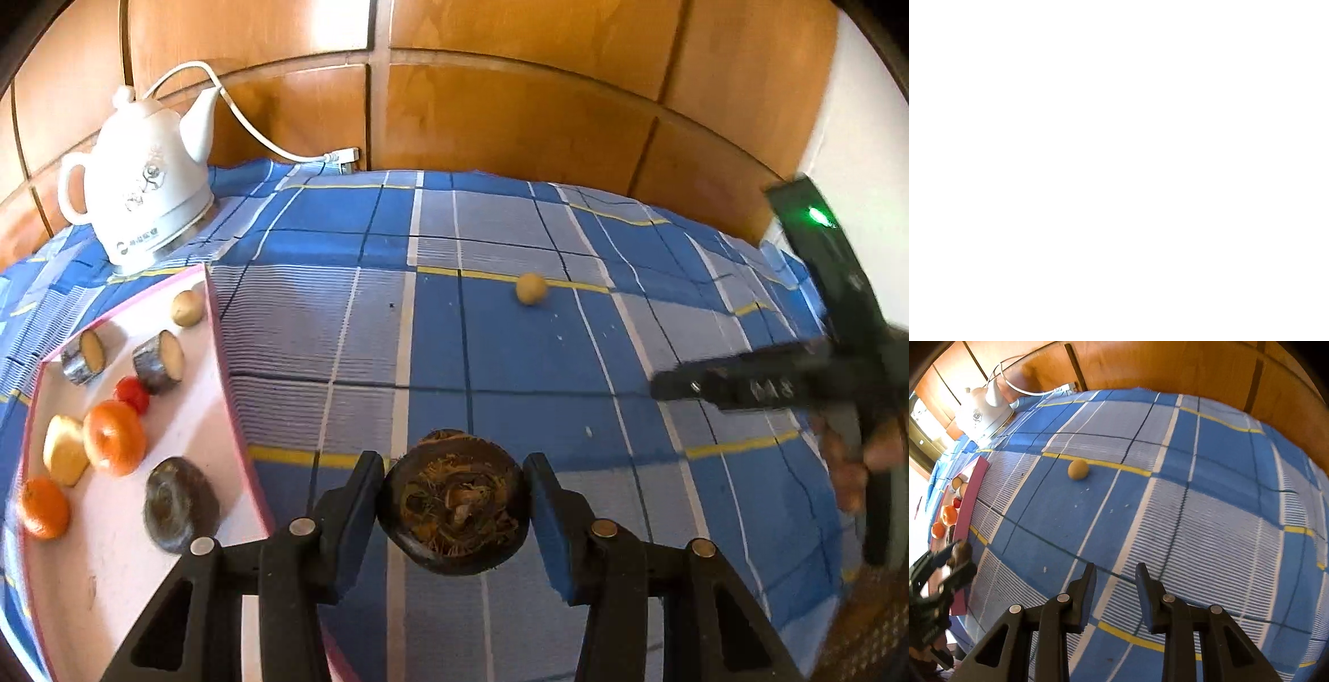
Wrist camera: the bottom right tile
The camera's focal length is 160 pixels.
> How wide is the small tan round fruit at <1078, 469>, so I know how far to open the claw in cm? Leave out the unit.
2.5
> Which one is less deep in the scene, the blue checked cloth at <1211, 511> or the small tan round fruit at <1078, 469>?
blue checked cloth
